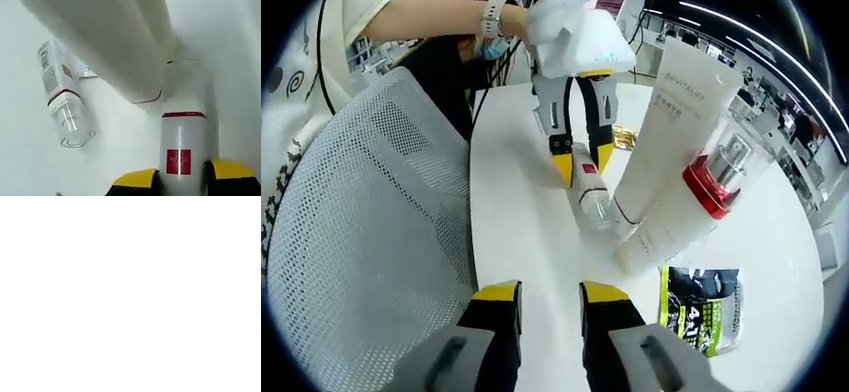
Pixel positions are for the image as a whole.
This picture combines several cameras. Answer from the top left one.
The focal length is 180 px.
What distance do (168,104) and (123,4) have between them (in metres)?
0.07

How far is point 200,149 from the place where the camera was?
101mm

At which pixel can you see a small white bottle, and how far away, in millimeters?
[180, 162], 99 millimeters

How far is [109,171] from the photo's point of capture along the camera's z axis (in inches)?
5.67

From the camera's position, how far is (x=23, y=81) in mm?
232

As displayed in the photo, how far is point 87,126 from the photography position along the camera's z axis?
0.519 ft

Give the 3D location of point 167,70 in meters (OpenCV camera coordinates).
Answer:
(0.027, -0.020, 0.127)

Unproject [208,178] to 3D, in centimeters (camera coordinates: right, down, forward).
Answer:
(4.3, 5.0, 9.4)

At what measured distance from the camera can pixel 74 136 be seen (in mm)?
148

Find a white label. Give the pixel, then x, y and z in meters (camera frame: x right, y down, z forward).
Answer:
(61,94), at (-0.062, -0.002, 0.154)

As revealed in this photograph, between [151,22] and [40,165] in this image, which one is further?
[40,165]

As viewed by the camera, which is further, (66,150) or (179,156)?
(66,150)

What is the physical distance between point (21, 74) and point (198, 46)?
247 mm

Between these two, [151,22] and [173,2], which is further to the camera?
[173,2]

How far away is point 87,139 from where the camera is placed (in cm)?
15.9

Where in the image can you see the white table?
(10,158)

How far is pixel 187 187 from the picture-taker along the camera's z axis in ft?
0.30

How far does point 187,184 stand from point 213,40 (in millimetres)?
124

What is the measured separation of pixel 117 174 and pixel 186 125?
0.242 ft

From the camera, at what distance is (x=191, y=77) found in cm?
11.8
